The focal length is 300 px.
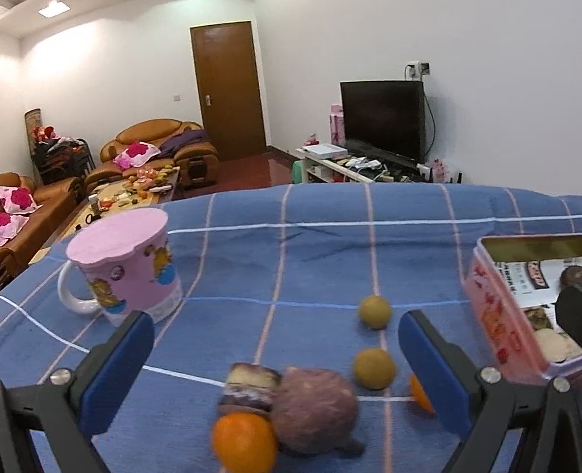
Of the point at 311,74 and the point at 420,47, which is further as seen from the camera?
the point at 311,74

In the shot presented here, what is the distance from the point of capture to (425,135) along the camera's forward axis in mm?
1504

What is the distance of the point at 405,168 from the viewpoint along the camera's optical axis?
58.19 inches

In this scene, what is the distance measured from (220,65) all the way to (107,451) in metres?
4.37

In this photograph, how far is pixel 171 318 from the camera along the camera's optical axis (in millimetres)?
246

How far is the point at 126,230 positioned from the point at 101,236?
0.087 feet

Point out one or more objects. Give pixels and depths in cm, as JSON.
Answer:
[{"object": "matt woven cloth", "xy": [322, 247], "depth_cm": 29.3}]

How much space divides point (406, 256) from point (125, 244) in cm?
25.1

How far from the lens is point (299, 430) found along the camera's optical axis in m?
0.11

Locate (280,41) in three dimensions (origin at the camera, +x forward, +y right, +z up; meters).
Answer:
(2.971, -0.095, 2.315)

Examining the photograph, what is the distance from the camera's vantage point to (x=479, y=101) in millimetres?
1087

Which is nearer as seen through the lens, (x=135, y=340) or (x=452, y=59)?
(x=135, y=340)

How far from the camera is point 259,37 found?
352.9cm

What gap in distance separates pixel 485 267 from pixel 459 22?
1.48 m

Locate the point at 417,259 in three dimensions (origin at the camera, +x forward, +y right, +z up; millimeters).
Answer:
(269, 124, -23)

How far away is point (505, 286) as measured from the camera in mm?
168

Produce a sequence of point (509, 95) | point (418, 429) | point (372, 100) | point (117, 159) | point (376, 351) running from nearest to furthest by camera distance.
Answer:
1. point (418, 429)
2. point (376, 351)
3. point (509, 95)
4. point (372, 100)
5. point (117, 159)

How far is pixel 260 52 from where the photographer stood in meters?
3.67
